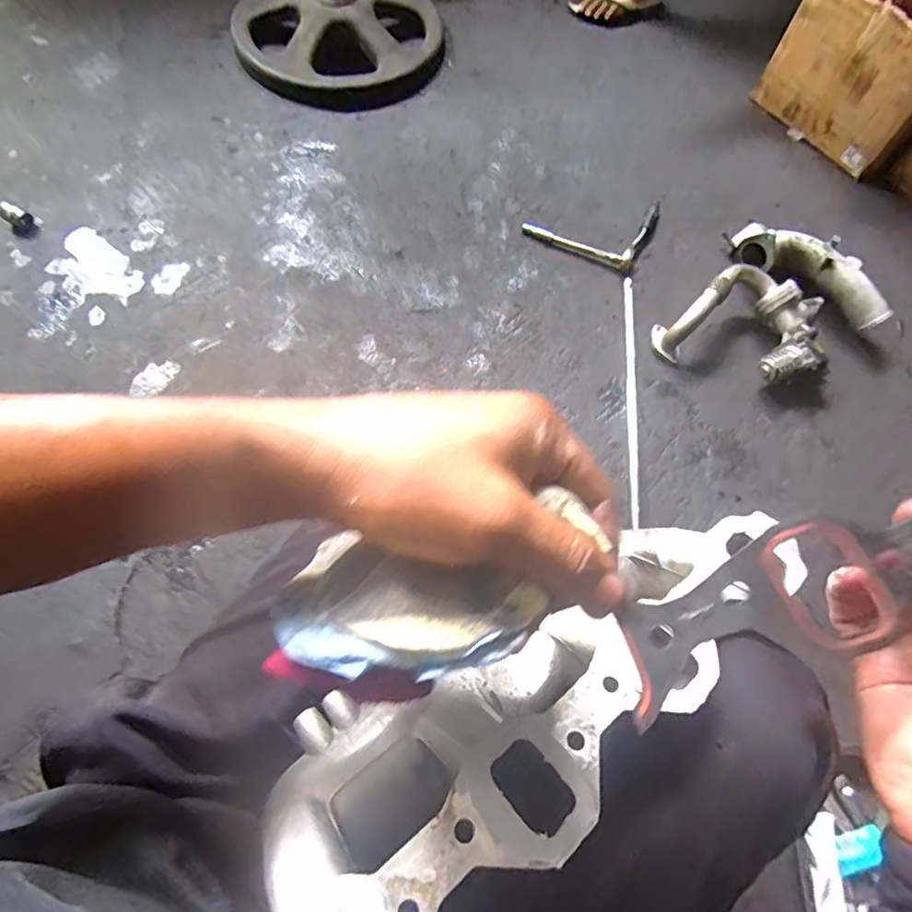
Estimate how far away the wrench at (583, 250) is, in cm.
109.4
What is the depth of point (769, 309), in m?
0.921
